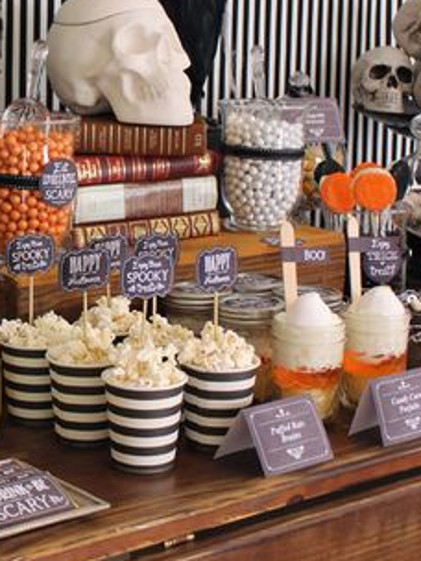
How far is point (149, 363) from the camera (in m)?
1.535
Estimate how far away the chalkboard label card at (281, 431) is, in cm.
153.4
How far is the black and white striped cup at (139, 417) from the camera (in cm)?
151.3
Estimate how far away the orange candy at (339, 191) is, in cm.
190.7
